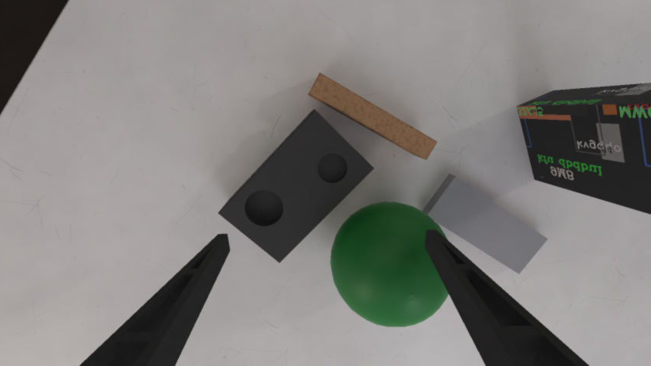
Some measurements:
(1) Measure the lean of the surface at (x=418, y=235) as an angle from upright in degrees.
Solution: 40
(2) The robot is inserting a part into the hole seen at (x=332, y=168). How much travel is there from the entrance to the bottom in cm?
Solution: 0.5
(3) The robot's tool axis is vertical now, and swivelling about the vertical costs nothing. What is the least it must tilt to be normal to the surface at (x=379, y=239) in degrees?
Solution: 50
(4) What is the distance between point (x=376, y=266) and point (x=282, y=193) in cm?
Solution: 6.2
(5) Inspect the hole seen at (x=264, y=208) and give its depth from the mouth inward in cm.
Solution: 0.9
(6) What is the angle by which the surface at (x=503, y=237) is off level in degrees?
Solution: 0
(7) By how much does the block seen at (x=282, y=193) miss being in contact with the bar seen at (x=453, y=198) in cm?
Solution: 5.2
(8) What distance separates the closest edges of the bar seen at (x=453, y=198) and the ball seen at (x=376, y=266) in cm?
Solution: 1.0
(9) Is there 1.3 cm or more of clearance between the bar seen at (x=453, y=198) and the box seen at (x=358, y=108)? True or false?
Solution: true
